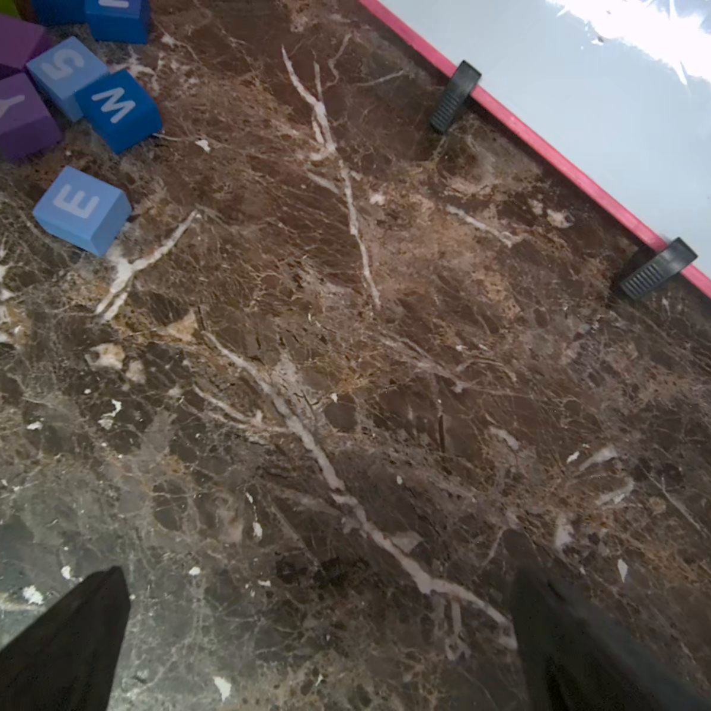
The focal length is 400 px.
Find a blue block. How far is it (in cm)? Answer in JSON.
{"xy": [83, 211], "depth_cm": 18.7}
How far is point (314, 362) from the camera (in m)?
0.195
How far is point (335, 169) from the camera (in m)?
0.228
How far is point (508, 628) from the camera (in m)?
0.172
